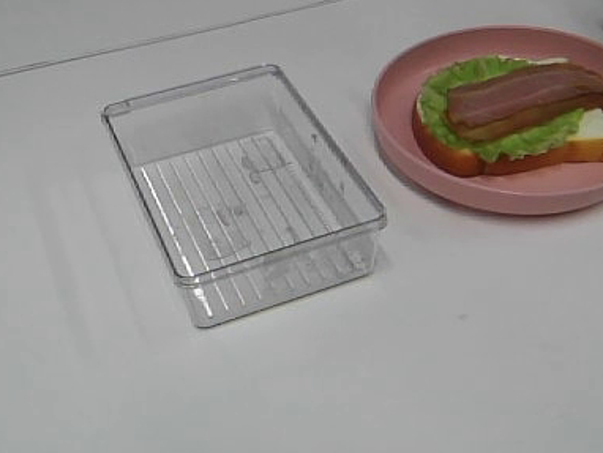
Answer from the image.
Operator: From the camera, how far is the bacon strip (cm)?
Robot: about 55.3 cm
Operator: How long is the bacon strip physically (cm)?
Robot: about 12.2 cm
